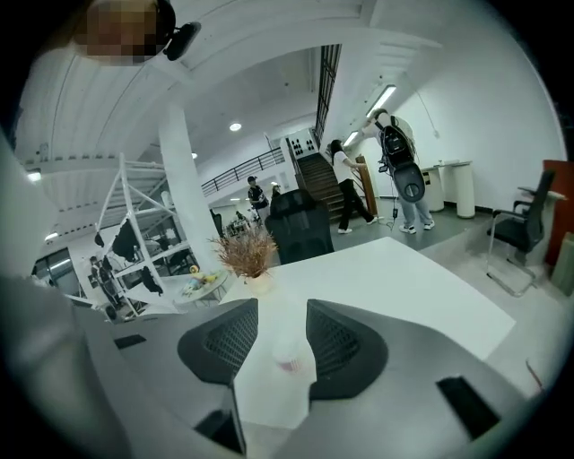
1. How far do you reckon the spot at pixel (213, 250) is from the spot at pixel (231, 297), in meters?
0.869
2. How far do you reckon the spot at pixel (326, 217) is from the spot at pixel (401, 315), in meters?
0.816
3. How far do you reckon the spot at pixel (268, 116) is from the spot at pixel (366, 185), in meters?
4.917
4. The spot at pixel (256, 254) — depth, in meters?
0.417
